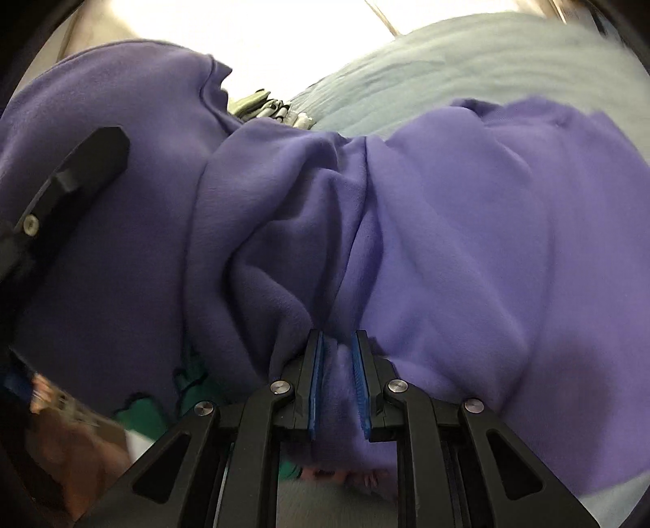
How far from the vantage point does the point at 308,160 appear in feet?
0.424

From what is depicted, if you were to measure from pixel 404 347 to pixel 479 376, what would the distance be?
0.036 metres

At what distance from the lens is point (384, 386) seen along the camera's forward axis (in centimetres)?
7.6

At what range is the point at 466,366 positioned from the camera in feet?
0.252

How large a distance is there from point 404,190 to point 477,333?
0.269 ft

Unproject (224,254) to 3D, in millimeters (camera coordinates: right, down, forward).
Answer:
(-43, -8, 96)

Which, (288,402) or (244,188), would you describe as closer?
(288,402)

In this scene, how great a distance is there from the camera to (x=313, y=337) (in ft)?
0.344

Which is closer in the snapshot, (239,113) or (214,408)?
(214,408)

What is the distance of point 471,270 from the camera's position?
90mm

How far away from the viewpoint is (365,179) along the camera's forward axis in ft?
0.459

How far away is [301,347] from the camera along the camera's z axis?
0.101m

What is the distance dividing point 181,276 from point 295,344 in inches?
2.20

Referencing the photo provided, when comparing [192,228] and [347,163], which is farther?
[347,163]

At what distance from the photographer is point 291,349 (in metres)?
0.098

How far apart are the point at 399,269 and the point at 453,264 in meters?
0.028

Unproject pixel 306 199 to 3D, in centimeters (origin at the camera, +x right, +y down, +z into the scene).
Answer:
(-1.2, -3.8, 12.1)

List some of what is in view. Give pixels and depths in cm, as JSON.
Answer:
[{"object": "purple sweatshirt", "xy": [467, 227], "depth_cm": 10.1}]
